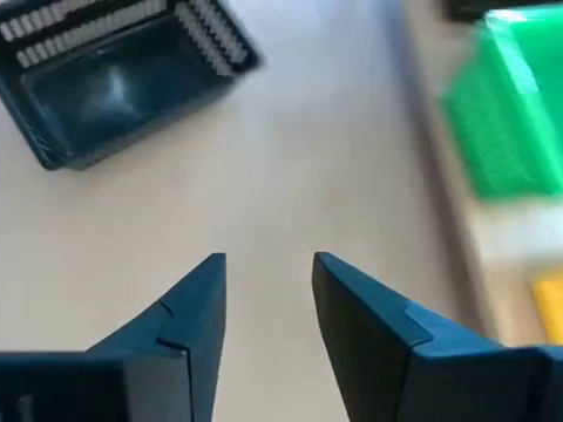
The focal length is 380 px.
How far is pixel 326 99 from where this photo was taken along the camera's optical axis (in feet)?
1.053

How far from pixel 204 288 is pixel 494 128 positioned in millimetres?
241

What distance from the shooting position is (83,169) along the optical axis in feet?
0.817

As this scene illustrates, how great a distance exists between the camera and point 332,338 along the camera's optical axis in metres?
0.093

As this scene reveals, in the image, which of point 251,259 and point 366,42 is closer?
point 251,259

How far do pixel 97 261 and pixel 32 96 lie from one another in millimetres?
128

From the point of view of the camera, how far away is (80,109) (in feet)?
0.855

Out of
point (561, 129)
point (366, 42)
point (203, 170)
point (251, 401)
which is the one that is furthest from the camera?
point (366, 42)

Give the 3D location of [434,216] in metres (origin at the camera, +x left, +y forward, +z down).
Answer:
(-0.122, 0.321, 0.004)

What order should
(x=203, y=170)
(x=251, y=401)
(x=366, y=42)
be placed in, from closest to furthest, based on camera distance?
(x=251, y=401), (x=203, y=170), (x=366, y=42)

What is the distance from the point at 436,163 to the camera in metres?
0.334

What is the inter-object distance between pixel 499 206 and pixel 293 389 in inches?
7.64

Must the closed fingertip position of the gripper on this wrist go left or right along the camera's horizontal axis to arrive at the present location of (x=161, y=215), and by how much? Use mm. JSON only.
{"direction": "left", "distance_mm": 84}

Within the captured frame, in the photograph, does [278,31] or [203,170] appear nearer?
[203,170]

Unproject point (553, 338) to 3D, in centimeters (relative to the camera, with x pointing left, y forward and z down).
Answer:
(-17.8, 26.7, 8.4)

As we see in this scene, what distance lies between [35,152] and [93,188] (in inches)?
2.26

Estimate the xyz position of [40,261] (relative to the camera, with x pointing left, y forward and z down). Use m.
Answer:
(0.155, 0.229, 0.033)

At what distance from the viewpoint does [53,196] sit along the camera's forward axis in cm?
24.1

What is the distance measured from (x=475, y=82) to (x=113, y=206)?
0.839ft

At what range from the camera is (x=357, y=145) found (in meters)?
0.317

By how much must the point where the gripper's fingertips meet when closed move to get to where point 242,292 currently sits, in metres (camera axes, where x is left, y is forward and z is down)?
(0.027, 0.152, 0.037)

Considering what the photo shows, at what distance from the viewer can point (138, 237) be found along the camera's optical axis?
251 millimetres

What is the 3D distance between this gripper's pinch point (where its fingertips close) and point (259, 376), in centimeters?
16.9

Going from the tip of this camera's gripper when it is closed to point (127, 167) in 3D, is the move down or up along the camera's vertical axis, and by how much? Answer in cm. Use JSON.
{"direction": "up", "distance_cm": 5.0}

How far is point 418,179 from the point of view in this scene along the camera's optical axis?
32.5cm

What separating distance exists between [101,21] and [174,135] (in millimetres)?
96
